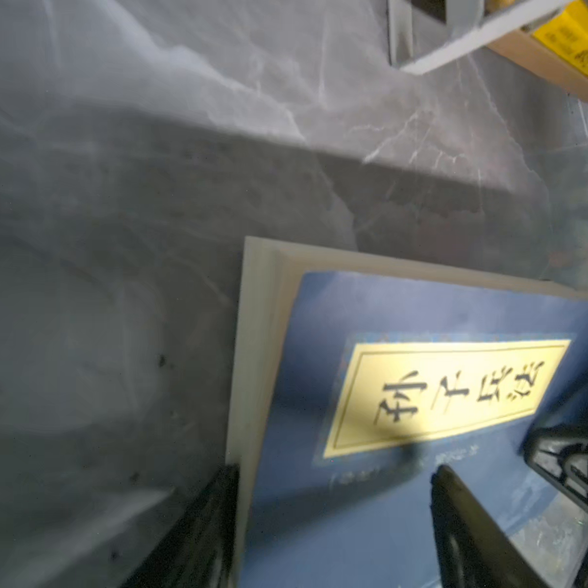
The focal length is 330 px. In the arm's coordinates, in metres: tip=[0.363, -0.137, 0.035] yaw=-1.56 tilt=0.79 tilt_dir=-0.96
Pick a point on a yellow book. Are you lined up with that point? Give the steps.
Yellow book: at (572, 33)
Where the gripper would land, going straight down: (336, 488)
Offset right in the picture: about 0.081 m
Offset up in the picture: about 0.136 m
Picture right, in the arm's axes = (cos(yaw), sin(yaw)) = (cos(-1.56), sin(-1.56)) = (0.011, -1.000)
Picture up, in the arm's axes = (-sin(yaw), cos(yaw)) = (1.000, 0.011)
Move = offset right * picture right + offset up * picture up = 0.081 * (0.011, -1.000) + 0.136 * (1.000, 0.011) = (0.137, -0.080) m
Target = tip + move = (0.363, -0.137) + (0.137, -0.080) = (0.500, -0.217) m
Distance to move = sqrt(0.137^2 + (-0.080)^2) = 0.159 m
Lined up (within 0.02 m)? 0.159 >= 0.02, so no
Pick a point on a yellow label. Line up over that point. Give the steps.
Yellow label: at (418, 390)
Where the gripper would land, going straight down: (336, 488)
Offset right in the picture: about 0.011 m
Offset up in the picture: about 0.029 m
Picture right, in the arm's axes = (cos(yaw), sin(yaw)) = (cos(-1.56), sin(-1.56)) = (0.011, -1.000)
Picture up, in the arm's axes = (-sin(yaw), cos(yaw)) = (1.000, 0.011)
Move = offset right * picture right + offset up * picture up = 0.011 * (0.011, -1.000) + 0.029 * (1.000, 0.011) = (0.029, -0.011) m
Target = tip + move = (0.363, -0.137) + (0.029, -0.011) = (0.392, -0.148) m
Distance to move = sqrt(0.029^2 + (-0.011)^2) = 0.031 m
Lined up already (within 0.02 m)? 0.031 >= 0.02, so no
